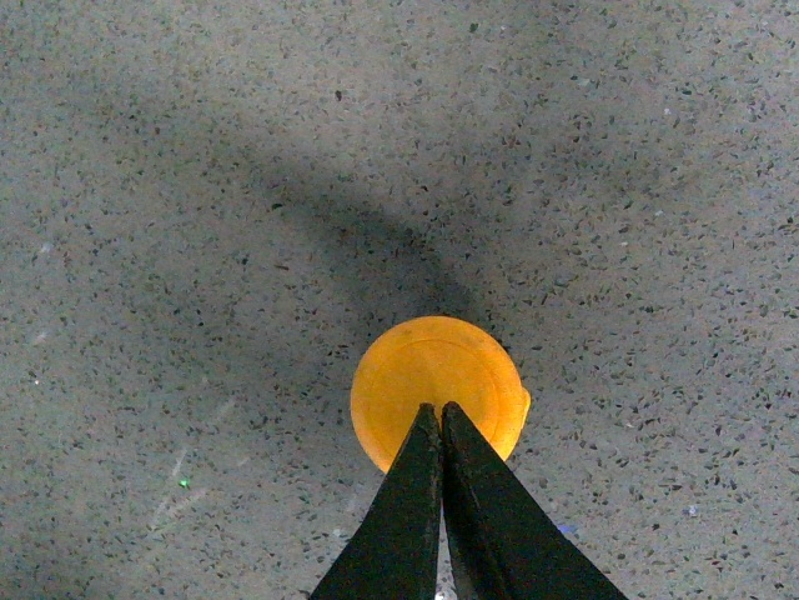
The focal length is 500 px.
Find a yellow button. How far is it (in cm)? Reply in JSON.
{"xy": [437, 361], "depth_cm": 10.4}
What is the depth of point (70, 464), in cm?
19.7
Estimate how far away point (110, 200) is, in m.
0.20
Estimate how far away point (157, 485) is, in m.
0.19
